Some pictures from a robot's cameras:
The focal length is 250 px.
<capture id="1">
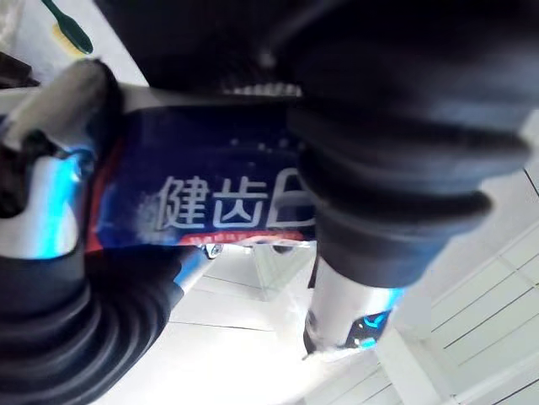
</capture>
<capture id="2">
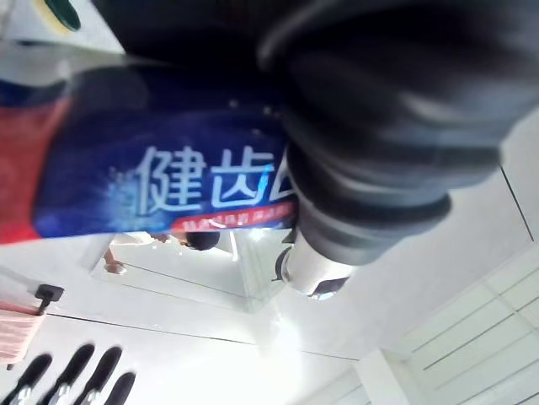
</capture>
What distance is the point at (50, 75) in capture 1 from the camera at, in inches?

17.0

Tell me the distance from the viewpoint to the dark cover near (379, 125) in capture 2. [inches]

2.7

